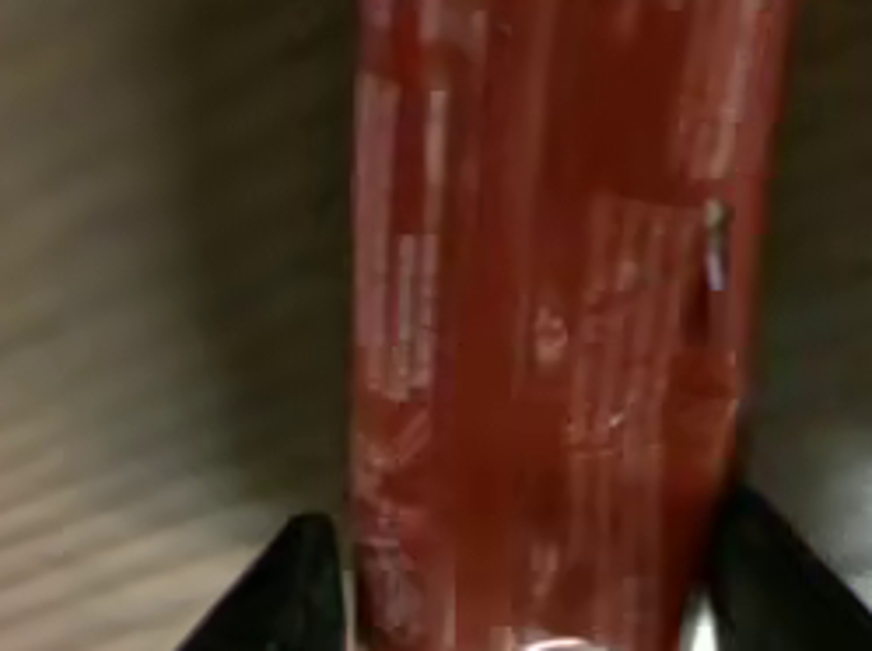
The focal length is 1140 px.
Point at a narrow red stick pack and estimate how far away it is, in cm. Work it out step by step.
Pixel: (583, 89)
Edges: (353, 179), (766, 201)
Apparent size = √((766 − 353)² + (201 − 179)²) = 414 px
True size ≈ 2.9 cm
Depth = focal length × true size / apparent size = 1140 × 2.9 / 414 = 8.0 cm
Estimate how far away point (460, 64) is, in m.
0.073
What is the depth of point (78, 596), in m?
0.108
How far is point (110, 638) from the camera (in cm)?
10.9
